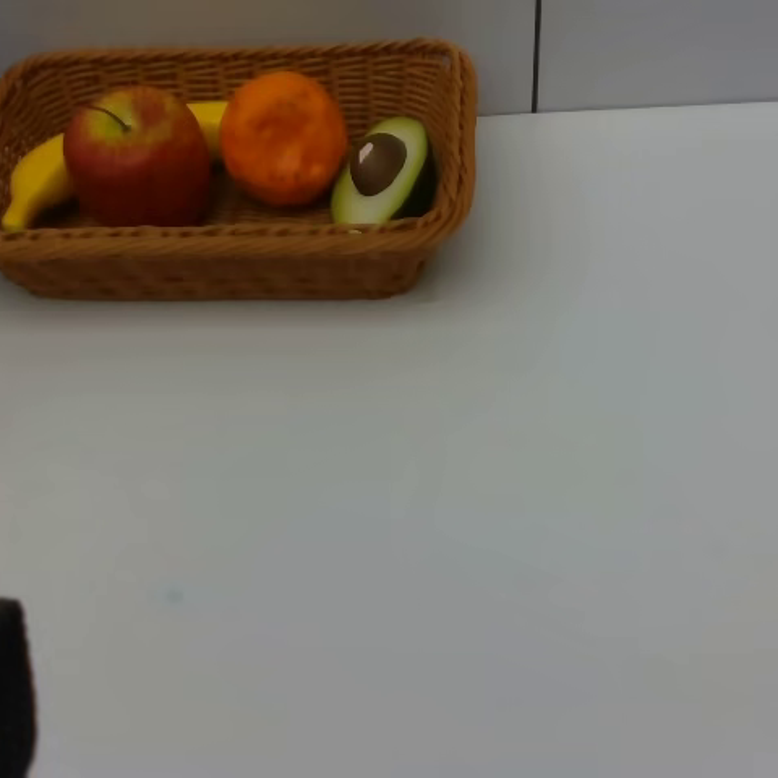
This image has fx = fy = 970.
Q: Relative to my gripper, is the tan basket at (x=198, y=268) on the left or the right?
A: left
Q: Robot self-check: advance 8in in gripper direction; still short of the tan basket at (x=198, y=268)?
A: yep
